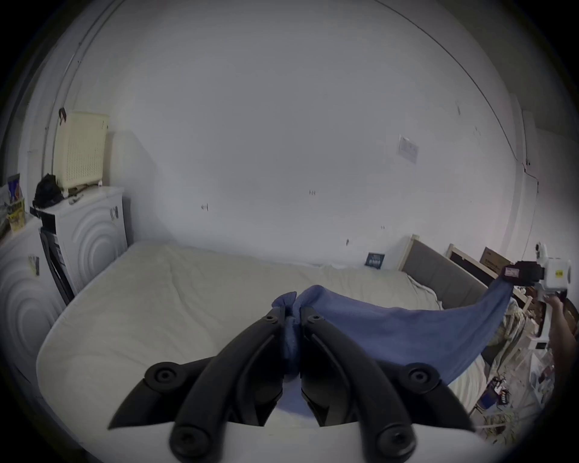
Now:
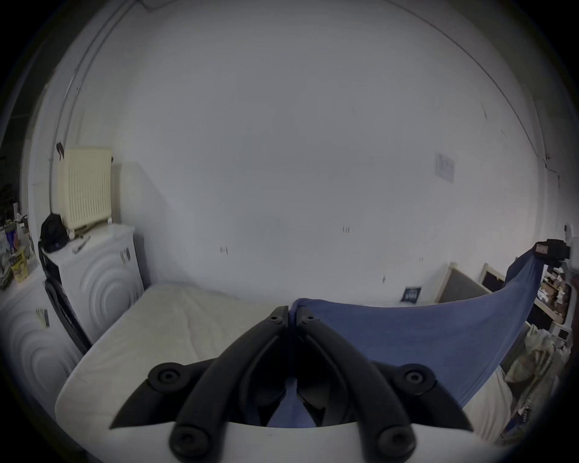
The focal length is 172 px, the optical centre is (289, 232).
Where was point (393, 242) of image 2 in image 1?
[355, 207]
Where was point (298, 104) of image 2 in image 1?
[279, 85]
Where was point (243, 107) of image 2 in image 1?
[232, 85]
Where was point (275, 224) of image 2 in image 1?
[251, 184]
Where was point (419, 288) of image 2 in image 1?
[382, 255]
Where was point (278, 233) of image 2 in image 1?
[253, 191]
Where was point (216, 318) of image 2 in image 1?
[194, 265]
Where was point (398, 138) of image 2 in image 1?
[365, 119]
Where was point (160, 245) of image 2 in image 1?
[146, 205]
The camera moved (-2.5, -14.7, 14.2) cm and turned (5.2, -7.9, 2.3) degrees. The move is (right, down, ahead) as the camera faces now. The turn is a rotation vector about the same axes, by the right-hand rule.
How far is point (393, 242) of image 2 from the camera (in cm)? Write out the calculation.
Match in image 1: (355, 207)
Lens distortion: too large to triangulate
Depth by eye ≈ 90.4 cm
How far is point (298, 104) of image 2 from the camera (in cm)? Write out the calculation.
Match in image 1: (279, 85)
Lens distortion: too large to triangulate
Depth by eye ≈ 71.1 cm
